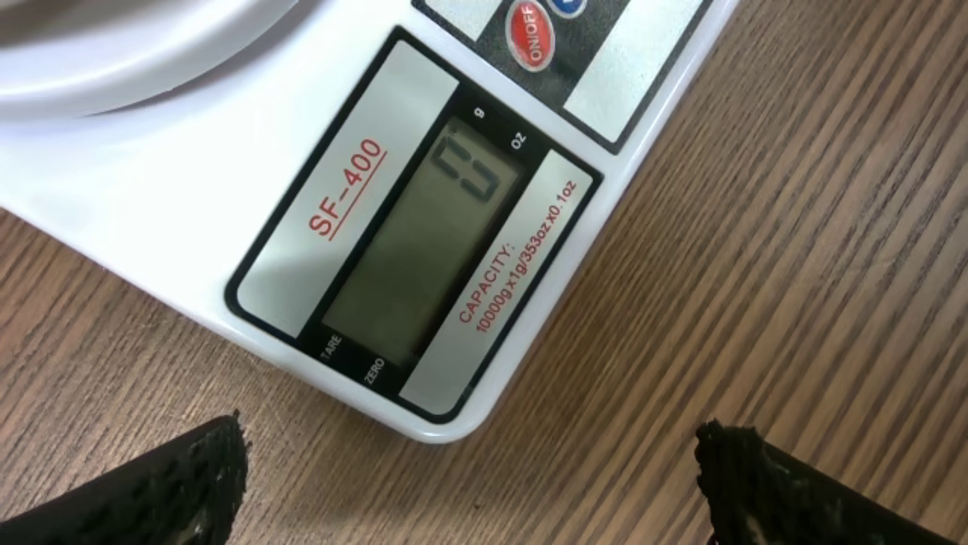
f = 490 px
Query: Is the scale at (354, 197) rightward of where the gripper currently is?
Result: no
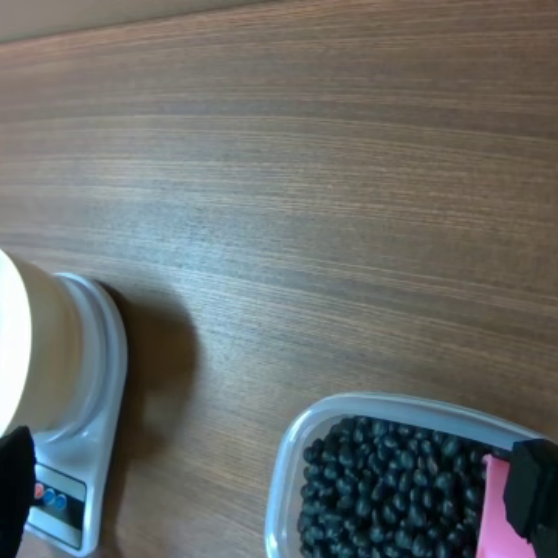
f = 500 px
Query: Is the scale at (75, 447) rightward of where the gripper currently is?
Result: no
